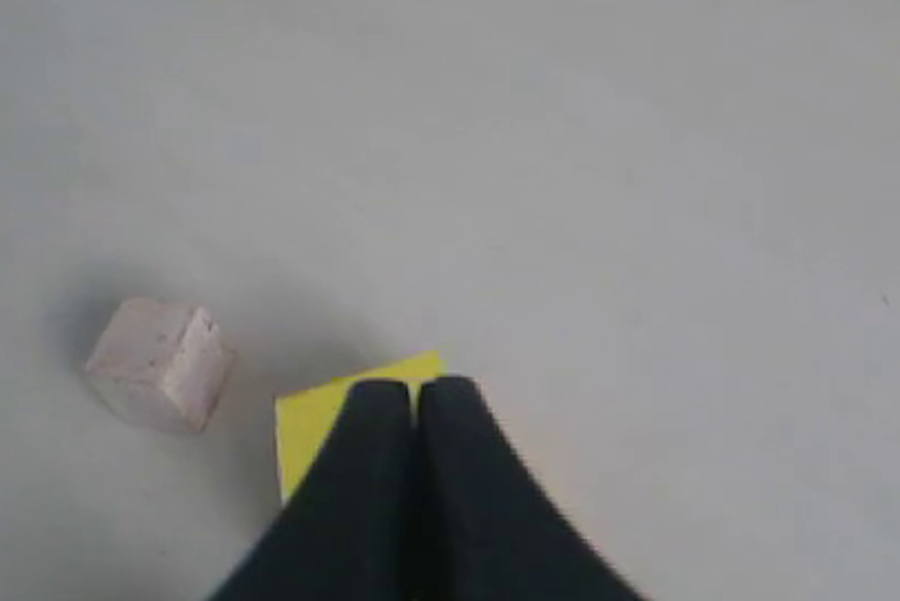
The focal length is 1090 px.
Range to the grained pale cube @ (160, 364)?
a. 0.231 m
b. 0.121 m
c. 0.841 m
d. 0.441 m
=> d.
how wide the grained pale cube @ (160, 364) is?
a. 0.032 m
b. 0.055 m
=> b.
